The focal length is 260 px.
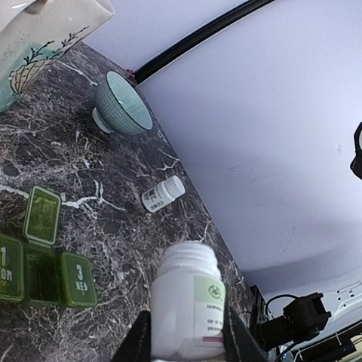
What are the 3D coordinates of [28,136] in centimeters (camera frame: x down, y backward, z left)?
(-4.4, -22.3, 15.1)

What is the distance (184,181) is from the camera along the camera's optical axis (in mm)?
612

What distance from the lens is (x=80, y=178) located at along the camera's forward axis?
0.269 meters

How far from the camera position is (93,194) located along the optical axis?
0.277 m

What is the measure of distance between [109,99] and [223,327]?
12.19 inches

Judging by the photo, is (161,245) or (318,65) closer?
(161,245)

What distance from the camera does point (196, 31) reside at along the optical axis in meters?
0.699

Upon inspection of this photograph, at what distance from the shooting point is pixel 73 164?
270 millimetres

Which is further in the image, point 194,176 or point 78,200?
point 194,176

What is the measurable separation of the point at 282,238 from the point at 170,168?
0.364 metres

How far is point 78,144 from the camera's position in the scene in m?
0.298

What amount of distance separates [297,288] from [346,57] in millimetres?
683

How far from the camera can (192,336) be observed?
68mm

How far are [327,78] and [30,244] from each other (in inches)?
30.10

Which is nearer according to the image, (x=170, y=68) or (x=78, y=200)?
(x=78, y=200)

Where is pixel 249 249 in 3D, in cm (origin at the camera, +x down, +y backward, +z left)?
(19.0, -69.0, -19.3)

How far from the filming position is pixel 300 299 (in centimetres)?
43.9
